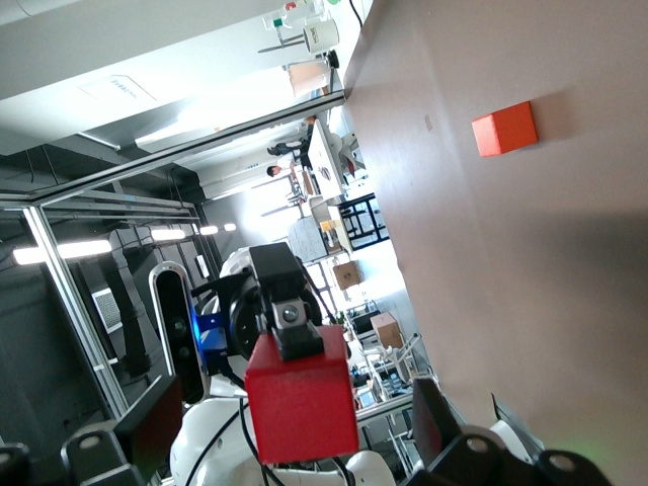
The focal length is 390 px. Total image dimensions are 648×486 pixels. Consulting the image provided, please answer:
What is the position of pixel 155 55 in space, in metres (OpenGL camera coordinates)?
(-1.151, 1.275, -2.612)

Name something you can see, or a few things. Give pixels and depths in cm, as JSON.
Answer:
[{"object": "red block", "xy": [301, 396], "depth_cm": 18.2}]

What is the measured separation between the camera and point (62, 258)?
1475mm

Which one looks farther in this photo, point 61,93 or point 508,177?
point 61,93

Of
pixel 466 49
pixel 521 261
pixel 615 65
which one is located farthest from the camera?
pixel 521 261

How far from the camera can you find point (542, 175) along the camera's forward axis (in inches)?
18.90

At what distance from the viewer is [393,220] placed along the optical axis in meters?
1.347

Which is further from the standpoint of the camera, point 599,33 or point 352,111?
point 352,111

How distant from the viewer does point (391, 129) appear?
40.12 inches

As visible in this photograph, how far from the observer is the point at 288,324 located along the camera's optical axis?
0.207m

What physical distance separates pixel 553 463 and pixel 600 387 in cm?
52.4

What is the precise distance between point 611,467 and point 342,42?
3.967 ft

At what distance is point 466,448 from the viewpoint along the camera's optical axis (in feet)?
0.338

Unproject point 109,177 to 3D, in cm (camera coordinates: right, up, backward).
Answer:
(-79.1, 24.5, -142.0)

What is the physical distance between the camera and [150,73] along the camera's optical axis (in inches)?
110.68

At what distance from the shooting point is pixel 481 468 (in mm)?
96

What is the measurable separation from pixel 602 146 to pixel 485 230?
0.315 metres

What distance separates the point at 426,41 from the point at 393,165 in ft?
1.557
